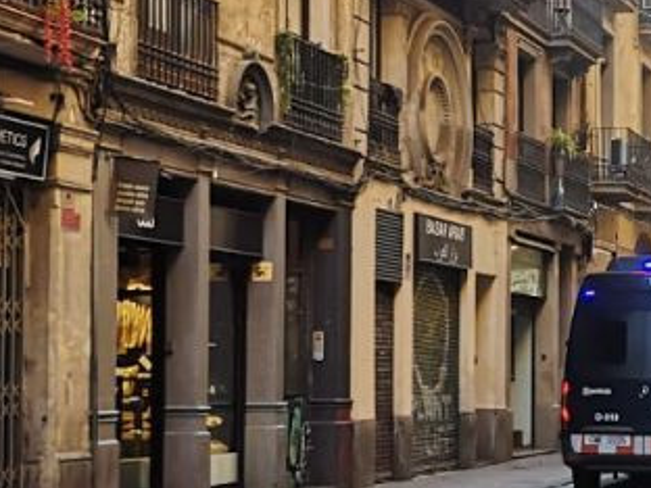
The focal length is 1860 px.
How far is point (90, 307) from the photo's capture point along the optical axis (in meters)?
17.0

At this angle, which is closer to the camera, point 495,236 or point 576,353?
point 576,353

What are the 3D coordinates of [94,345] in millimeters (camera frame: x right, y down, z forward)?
(-2035, 915, 17160)

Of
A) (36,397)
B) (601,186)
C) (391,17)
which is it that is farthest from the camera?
(601,186)

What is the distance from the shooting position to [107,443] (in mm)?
16963

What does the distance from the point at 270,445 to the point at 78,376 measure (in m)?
4.64

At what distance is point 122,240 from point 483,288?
443 inches

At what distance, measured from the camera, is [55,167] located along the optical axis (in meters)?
16.4

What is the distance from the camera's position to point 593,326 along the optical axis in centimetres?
2169

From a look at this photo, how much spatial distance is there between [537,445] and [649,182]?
7804 mm

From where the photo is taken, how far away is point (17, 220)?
1618cm

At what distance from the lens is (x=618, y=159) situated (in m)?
35.8

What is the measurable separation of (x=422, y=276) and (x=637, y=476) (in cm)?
419

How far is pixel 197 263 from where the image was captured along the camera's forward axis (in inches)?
763

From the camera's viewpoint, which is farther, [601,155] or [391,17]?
[601,155]

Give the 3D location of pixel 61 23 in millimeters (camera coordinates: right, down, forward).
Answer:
(-2121, -1794, 15823)

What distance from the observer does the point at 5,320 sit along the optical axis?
1601cm

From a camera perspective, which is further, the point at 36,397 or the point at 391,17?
the point at 391,17

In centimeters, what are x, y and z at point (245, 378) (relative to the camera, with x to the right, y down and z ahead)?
(-89, 153, 2142)

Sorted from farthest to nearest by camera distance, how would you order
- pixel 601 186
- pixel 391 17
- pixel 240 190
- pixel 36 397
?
pixel 601 186, pixel 391 17, pixel 240 190, pixel 36 397

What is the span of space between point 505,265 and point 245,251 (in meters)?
9.31

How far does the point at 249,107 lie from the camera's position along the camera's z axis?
20230mm

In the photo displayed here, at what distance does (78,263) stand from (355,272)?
7210 millimetres
